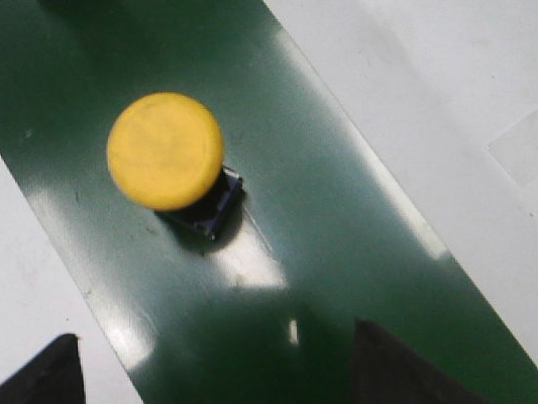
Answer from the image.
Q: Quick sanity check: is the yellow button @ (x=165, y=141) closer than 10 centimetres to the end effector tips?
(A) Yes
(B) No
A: (A) Yes
